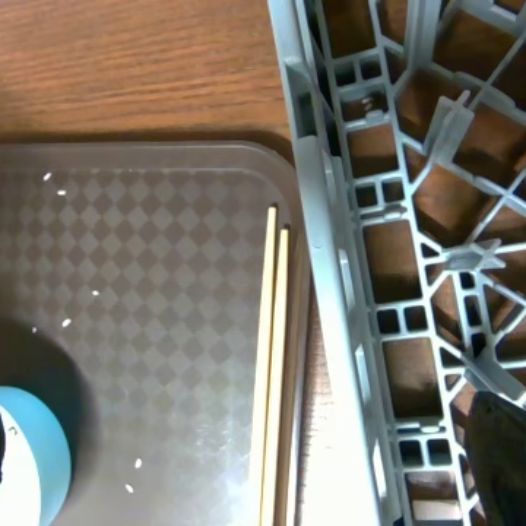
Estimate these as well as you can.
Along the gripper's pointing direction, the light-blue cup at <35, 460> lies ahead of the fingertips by 14 cm.
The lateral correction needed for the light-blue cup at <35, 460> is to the left.
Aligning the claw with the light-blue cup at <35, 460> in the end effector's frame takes 12 cm to the left and 16 cm down.
